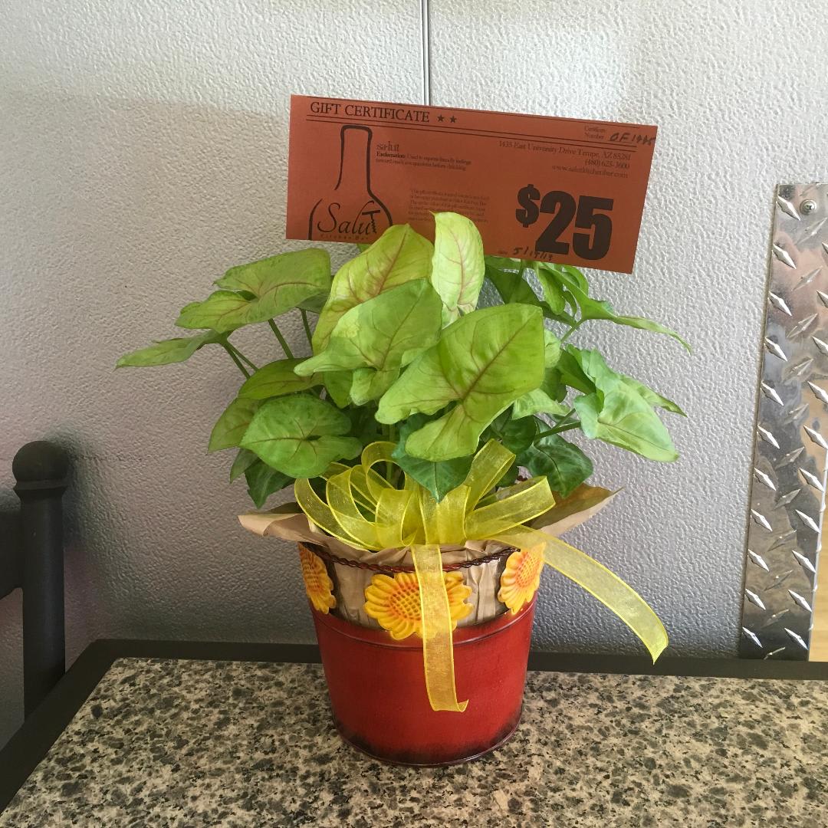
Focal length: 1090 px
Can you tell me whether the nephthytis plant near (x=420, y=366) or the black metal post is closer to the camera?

Of the black metal post and the nephthytis plant near (x=420, y=366), the one nearer the lens is the nephthytis plant.

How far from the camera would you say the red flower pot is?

The depth of the red flower pot is 61.4 cm.

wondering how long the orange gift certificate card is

Based on the photo, the length of the orange gift certificate card is estimated at 20.3 cm.

